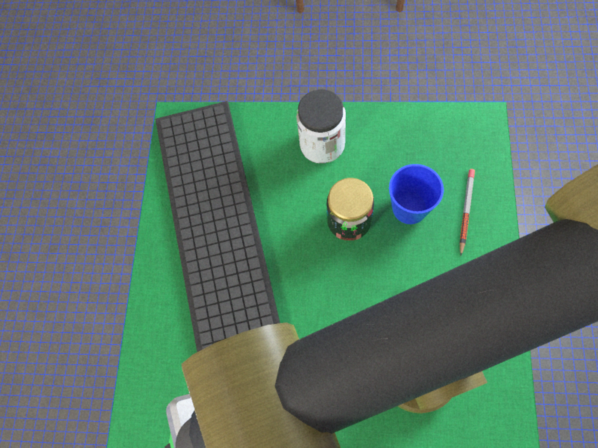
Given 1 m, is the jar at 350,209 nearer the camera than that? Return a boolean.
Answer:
true
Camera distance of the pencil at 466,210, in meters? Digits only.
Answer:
0.908
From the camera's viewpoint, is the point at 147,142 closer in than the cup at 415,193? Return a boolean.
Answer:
false
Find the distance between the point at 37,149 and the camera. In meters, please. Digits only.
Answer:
2.083
